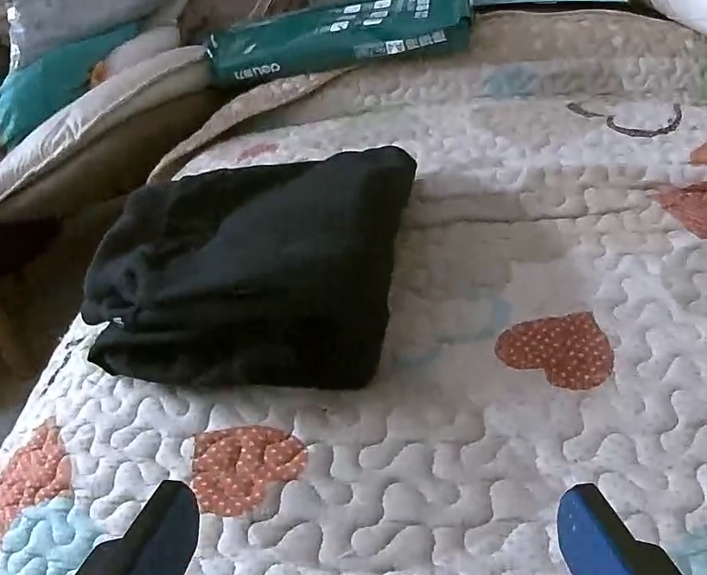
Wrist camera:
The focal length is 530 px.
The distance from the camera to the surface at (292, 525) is 216 millimetres.
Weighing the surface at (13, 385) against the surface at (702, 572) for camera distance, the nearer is the surface at (702, 572).
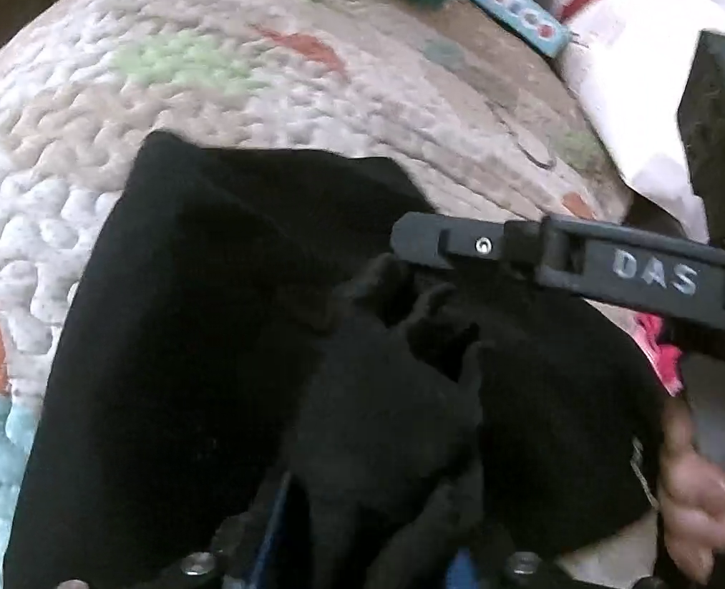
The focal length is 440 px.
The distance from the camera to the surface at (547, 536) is 166 millimetres.
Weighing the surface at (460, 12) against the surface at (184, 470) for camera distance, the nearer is the surface at (184, 470).
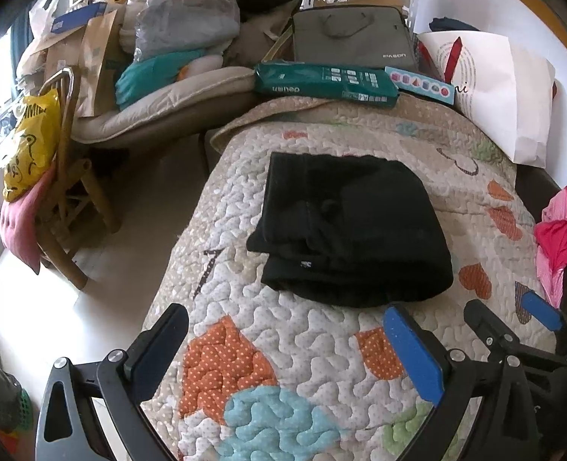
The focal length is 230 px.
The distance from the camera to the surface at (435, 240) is 183 millimetres.
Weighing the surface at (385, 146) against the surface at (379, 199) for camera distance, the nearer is the surface at (379, 199).
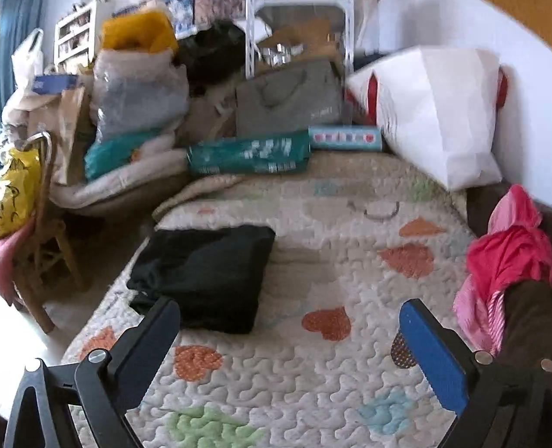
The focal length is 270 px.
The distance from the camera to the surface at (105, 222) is 1296 millimetres.
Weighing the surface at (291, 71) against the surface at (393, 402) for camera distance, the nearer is the surface at (393, 402).
